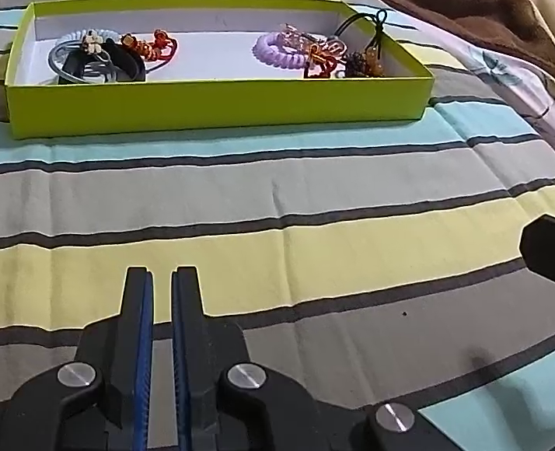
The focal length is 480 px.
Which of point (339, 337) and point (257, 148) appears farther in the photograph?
point (257, 148)

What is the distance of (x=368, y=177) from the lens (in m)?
0.273

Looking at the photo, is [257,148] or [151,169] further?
[257,148]

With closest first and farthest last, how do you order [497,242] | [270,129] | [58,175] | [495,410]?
[495,410] → [58,175] → [497,242] → [270,129]

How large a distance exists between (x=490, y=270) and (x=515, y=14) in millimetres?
685

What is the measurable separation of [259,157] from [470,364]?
15.8 cm

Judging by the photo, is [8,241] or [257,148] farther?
[257,148]

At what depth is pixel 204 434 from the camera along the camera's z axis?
73mm

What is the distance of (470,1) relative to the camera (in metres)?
0.721

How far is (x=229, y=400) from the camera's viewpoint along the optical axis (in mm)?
79

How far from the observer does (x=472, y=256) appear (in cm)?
24.0

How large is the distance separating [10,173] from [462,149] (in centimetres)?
28.7

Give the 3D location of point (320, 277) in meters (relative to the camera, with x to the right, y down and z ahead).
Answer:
(0.020, 0.023, 0.212)

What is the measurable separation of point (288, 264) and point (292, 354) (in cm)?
4.7

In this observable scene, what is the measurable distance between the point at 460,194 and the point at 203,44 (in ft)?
0.747

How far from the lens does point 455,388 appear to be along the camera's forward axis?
7.11 inches

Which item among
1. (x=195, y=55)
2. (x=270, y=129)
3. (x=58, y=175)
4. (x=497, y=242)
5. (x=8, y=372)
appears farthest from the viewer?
(x=195, y=55)

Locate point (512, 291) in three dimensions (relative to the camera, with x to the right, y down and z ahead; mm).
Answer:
(124, 37, 226)

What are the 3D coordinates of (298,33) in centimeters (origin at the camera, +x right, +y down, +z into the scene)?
(2.2, -15.8, 37.8)

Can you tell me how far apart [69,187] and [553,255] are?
8.40 inches

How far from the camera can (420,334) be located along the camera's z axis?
0.198 m

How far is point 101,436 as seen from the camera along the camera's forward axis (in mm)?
67

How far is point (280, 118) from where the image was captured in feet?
0.954
